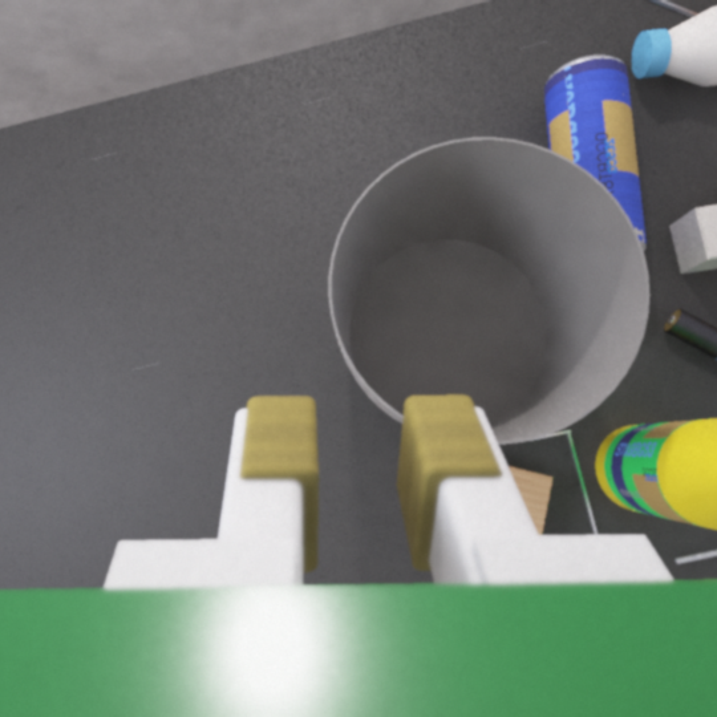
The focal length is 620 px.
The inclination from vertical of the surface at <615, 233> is 1 degree.
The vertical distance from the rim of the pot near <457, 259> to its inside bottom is 13cm.
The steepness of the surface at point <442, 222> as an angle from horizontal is 84 degrees.
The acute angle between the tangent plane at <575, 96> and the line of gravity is 54 degrees.
